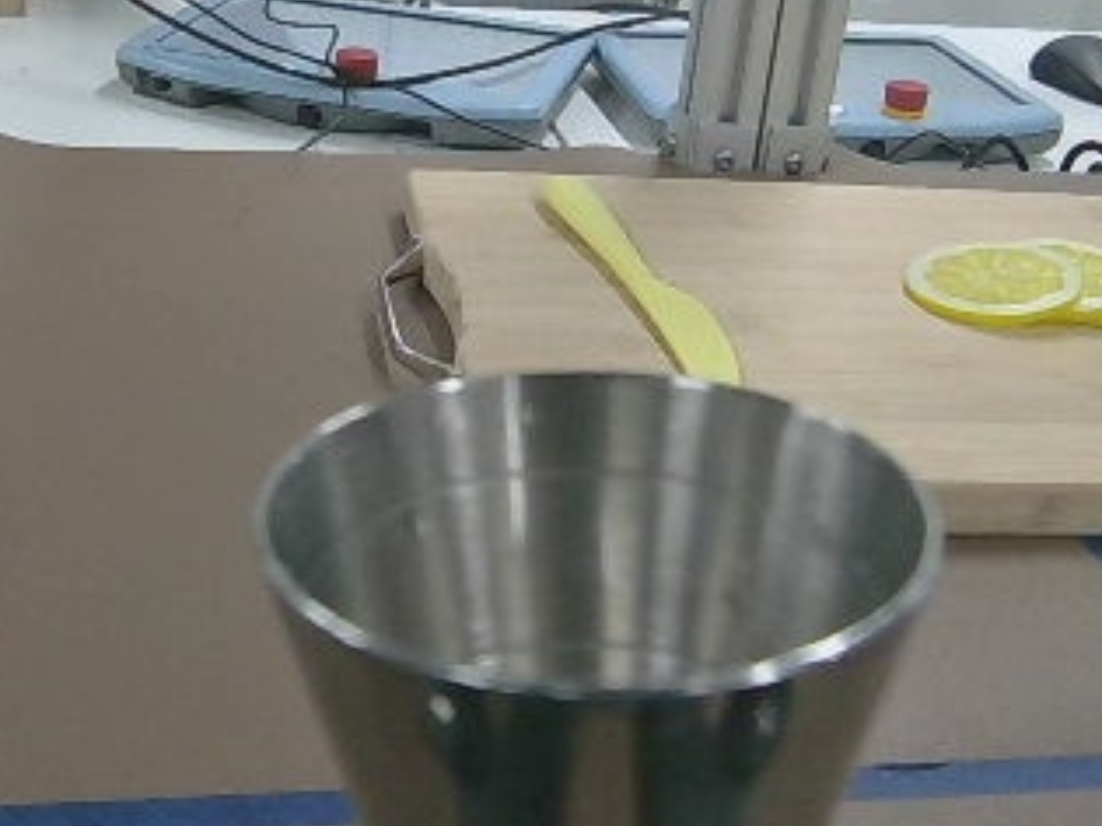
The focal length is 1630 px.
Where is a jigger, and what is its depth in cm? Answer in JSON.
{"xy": [596, 614], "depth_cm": 14.5}
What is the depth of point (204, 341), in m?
0.526
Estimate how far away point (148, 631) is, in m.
0.382
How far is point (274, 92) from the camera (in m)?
1.049
